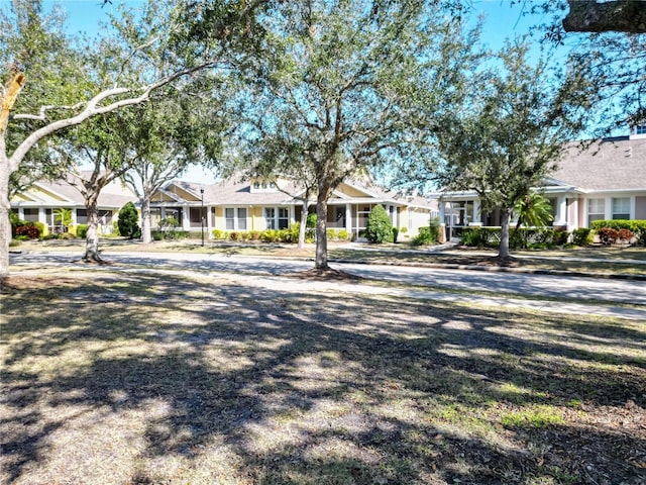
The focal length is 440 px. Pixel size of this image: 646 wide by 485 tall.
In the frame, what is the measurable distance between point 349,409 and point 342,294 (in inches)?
272

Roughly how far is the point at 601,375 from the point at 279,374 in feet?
11.3

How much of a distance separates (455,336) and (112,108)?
29.9ft

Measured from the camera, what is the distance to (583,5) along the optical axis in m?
4.38

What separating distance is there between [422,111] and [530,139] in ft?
20.0

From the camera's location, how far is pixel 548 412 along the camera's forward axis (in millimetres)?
3713

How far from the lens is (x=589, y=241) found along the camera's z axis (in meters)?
25.9

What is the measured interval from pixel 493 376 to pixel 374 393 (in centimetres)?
141

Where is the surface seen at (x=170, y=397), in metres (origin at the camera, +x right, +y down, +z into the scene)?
(-1.37, 1.38, 3.89)

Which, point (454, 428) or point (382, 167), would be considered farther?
point (382, 167)

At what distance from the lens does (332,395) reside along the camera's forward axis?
401 centimetres

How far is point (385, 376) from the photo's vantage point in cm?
454

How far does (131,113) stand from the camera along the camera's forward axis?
40.3 ft

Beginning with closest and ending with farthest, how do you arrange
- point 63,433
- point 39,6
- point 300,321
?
point 63,433 → point 300,321 → point 39,6

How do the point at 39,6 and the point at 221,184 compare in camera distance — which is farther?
the point at 221,184

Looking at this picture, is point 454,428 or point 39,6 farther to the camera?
point 39,6

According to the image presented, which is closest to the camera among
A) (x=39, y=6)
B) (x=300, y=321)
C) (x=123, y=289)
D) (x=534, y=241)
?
(x=300, y=321)

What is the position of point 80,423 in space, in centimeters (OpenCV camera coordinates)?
(-188, 140, 337)

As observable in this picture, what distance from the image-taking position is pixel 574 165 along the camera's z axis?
30.5 metres

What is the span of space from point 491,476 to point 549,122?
9.97 metres

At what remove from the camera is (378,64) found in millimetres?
11516

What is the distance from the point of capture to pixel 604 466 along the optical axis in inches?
114

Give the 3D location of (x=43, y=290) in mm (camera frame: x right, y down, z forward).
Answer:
(-5880, 1010, 9180)
